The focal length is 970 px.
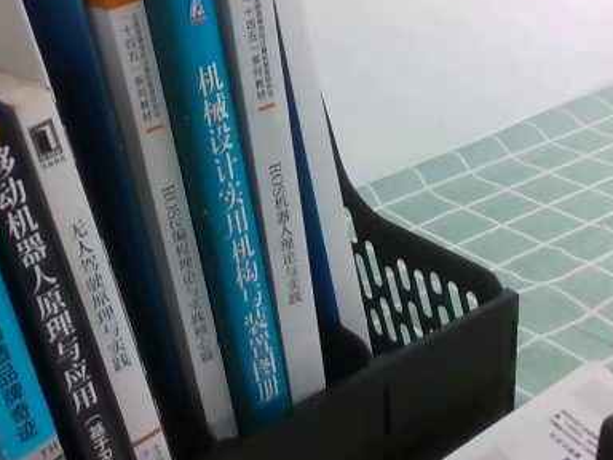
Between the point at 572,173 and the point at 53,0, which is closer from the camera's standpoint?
the point at 53,0

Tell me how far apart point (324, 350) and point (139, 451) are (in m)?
0.10

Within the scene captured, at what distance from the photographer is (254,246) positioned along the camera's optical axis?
1.210 ft

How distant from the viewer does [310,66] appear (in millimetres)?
372

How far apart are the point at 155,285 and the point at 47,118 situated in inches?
3.83

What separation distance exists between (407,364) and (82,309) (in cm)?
16.6

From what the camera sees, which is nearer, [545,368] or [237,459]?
[237,459]

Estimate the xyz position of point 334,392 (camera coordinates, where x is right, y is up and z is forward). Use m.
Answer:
(0.012, -0.068, 0.407)

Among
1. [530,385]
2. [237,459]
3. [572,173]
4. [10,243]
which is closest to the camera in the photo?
[10,243]

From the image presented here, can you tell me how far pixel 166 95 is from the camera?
0.33 metres

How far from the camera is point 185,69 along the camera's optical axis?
1.058 ft

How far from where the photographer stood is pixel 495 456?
46.6 cm

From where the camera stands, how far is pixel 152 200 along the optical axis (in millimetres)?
345

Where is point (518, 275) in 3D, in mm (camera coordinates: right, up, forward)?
(139, -30, 640)

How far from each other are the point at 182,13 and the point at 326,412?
18.0 cm

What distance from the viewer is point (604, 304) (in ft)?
1.98

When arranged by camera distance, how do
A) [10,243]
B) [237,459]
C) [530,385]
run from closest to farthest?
1. [10,243]
2. [237,459]
3. [530,385]

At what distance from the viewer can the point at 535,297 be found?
616 mm

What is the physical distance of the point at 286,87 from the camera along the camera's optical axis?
366 millimetres

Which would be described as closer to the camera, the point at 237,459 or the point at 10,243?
the point at 10,243

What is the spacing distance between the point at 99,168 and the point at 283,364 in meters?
0.12

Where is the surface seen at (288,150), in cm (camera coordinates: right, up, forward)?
(-0.7, 3.0, 36.4)

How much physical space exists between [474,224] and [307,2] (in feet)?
0.65
